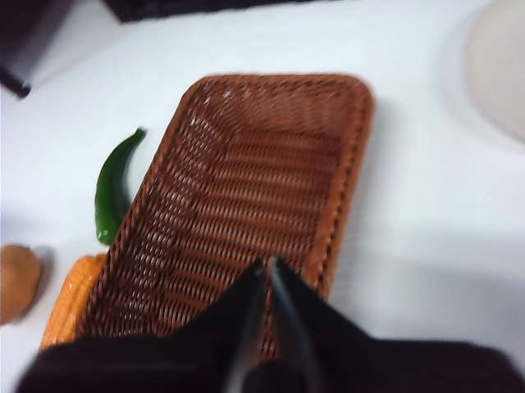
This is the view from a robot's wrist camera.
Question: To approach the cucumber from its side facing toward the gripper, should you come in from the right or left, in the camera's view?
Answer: Right

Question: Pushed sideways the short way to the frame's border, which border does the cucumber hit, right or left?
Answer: Left

